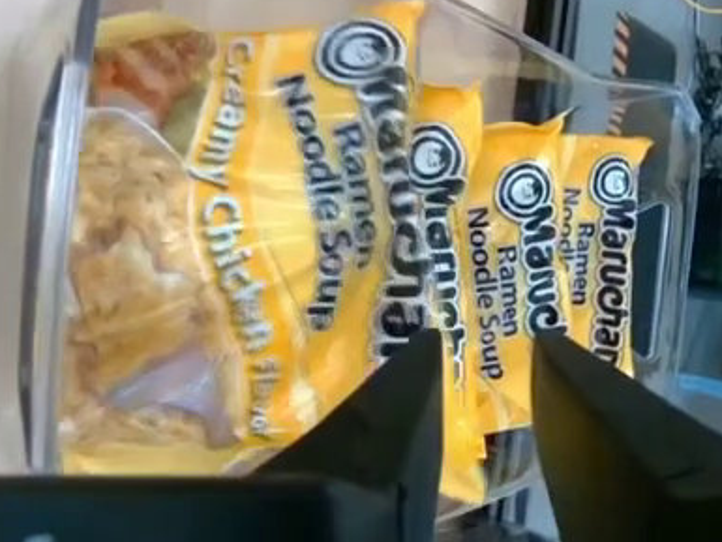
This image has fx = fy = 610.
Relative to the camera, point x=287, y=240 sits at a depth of 0.161 m.
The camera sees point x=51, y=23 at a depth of 0.195 m.
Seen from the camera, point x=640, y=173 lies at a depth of 0.278 m.
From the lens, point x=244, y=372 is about 0.163 m away.
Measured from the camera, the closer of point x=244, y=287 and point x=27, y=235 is point x=244, y=287.
